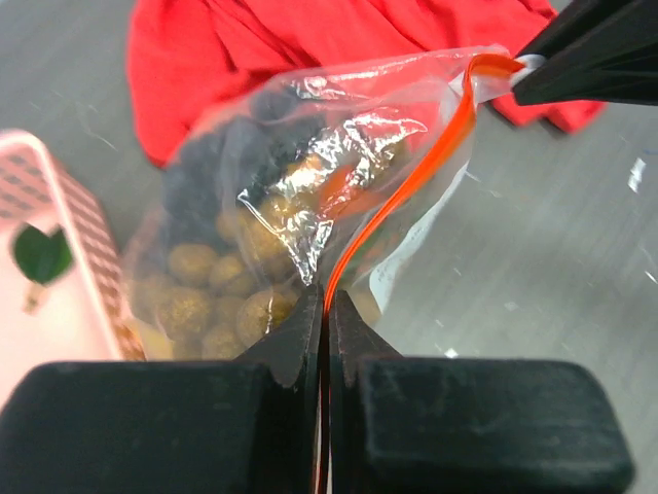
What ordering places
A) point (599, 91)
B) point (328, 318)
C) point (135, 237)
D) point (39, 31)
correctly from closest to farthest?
point (328, 318), point (599, 91), point (135, 237), point (39, 31)

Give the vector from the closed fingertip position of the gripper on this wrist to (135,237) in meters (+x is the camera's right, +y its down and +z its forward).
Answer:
(-0.145, -0.026, 0.154)

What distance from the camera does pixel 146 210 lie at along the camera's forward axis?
1.069 feet

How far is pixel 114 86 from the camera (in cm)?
34.9

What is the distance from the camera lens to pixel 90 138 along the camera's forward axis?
33.8 centimetres

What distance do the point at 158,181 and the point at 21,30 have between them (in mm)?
196

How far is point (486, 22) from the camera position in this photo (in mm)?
349

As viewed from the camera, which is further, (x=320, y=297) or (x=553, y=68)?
(x=553, y=68)

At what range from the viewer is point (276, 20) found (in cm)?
32.7

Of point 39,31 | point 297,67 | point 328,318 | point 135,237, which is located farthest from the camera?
point 39,31

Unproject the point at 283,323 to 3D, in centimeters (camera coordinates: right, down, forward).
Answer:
(-1.2, 1.9, 10.5)

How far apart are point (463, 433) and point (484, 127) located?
0.371 meters

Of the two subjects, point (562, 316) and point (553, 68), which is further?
point (562, 316)

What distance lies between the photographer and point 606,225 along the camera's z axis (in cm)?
34.2

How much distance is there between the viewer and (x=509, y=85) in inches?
7.54

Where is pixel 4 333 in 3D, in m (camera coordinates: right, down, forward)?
(-0.243, 0.064, 0.298)

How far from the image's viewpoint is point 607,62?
0.488 ft

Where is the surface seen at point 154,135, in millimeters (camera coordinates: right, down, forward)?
(-142, -92, 324)

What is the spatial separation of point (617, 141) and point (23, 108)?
0.523m

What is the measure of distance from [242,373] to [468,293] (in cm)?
31.4

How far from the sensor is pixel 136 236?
300 millimetres

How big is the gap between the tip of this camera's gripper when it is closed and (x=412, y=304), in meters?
0.185

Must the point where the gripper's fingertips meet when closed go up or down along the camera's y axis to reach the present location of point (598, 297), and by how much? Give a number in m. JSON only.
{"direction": "down", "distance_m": 0.024}

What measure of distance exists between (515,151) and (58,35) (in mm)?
421

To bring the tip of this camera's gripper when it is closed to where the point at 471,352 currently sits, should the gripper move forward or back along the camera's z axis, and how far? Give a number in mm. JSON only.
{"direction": "forward", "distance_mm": 163}

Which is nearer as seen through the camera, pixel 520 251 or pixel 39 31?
pixel 520 251

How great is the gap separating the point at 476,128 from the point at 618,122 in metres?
0.134
